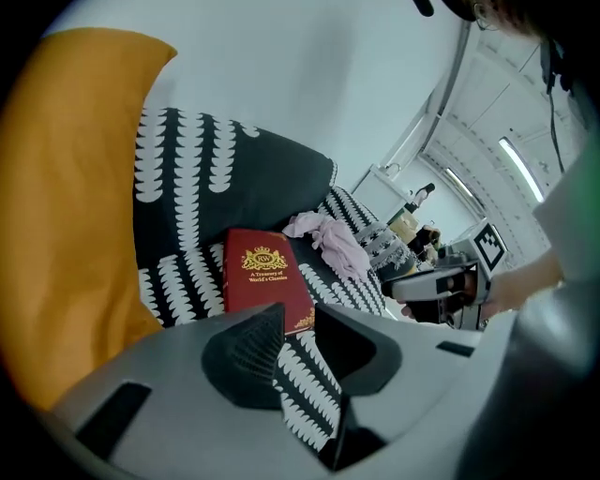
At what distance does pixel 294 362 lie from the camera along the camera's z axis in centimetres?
22.3

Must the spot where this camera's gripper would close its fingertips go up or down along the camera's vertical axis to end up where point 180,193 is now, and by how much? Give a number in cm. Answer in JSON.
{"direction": "up", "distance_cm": 13.3}

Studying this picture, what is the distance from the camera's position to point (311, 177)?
0.515 meters

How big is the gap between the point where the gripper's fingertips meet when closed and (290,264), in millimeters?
233

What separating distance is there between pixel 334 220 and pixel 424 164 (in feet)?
18.782

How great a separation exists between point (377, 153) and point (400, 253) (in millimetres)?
970

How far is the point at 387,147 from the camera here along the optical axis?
3.672 feet

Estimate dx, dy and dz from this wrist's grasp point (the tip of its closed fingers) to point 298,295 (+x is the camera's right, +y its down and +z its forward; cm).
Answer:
(-1.0, 7.0, 17.5)

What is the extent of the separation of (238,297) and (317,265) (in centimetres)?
28.6

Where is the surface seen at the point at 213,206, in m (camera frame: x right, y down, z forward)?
(-0.187, -0.067, 0.276)

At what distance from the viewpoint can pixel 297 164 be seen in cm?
43.0

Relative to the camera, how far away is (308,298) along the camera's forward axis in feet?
0.944

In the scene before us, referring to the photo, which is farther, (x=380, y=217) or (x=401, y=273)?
(x=380, y=217)

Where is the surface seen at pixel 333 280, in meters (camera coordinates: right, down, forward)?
(0.111, 0.142, 0.445)

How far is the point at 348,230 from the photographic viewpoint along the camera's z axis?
21.42 inches

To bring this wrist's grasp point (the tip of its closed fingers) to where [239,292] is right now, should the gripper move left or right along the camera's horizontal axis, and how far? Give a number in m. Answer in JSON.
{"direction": "left", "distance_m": 0.117}

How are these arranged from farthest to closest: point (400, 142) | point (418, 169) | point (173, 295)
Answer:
point (418, 169)
point (400, 142)
point (173, 295)

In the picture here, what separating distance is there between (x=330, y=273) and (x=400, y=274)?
14.96 inches

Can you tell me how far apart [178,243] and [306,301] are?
0.305m

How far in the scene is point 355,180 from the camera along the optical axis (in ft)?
3.895

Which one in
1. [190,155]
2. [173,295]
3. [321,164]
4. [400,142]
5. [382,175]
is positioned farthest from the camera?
[400,142]

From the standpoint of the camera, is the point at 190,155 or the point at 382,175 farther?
the point at 382,175

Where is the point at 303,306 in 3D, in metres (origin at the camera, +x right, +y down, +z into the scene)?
(0.008, 0.139, 0.270)

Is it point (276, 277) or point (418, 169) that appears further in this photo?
point (418, 169)

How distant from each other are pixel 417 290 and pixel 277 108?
1.588ft

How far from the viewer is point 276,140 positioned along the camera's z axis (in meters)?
0.333

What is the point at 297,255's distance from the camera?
456mm
